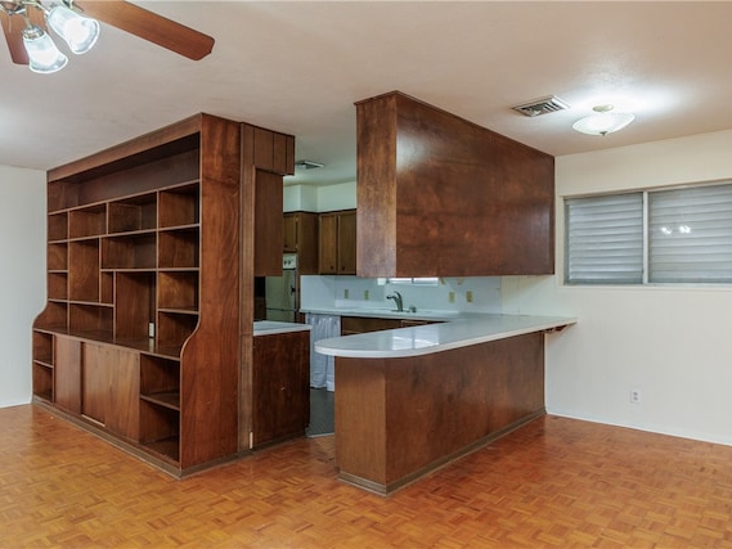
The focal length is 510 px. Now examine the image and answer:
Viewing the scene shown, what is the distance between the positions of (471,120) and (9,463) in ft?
13.4

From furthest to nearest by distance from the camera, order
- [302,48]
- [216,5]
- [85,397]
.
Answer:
[85,397]
[302,48]
[216,5]

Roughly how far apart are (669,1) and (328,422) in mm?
3890

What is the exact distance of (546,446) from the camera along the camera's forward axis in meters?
3.91

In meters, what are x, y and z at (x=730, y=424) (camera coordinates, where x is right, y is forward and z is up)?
(2.85, 3.91, -1.18)

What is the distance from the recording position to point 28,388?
544cm

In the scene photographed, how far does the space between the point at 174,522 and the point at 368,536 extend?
3.49ft

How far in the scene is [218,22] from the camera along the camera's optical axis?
86.4 inches

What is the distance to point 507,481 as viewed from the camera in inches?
128

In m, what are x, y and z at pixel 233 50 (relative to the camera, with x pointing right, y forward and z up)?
(-0.65, 2.48, 1.09)

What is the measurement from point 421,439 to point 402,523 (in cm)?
69

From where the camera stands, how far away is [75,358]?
464 cm

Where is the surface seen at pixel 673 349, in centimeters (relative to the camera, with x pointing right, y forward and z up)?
(257, 417, -62)

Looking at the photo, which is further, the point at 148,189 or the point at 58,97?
the point at 148,189

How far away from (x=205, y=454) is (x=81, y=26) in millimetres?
2712

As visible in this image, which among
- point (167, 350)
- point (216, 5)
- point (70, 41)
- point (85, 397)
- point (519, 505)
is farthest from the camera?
point (85, 397)

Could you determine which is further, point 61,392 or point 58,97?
point 61,392

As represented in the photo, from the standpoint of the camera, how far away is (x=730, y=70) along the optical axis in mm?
2724

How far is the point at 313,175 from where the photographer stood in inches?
226

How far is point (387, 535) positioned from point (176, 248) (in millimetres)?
2650

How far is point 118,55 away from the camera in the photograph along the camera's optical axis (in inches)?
100

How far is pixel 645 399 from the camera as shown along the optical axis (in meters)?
4.30
